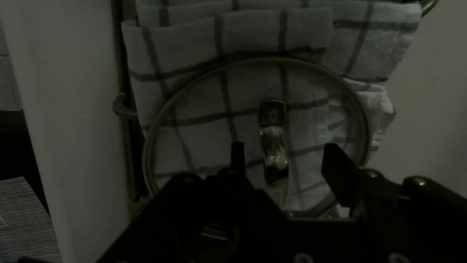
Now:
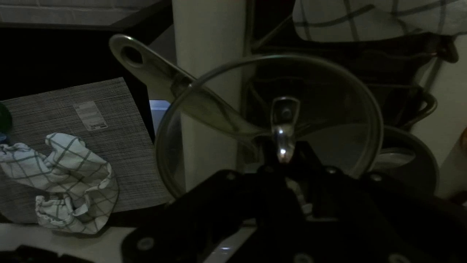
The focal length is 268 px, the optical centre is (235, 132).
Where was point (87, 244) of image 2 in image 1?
out of view
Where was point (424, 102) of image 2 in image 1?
hidden
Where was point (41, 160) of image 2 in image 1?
out of view
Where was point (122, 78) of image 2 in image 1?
[22, 177]
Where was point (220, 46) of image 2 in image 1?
[98, 197]
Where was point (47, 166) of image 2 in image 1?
out of view
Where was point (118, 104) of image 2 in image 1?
[19, 203]
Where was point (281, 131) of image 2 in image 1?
moved
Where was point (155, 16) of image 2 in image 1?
hidden
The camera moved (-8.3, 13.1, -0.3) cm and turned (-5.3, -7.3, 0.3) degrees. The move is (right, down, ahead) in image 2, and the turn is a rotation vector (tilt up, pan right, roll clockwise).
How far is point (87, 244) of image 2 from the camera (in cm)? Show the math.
Match in image 1: out of view, so can't triangulate
Estimated depth: about 67.9 cm
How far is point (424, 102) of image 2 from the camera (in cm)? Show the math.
Match in image 1: hidden, so can't triangulate
Estimated depth: about 30.9 cm
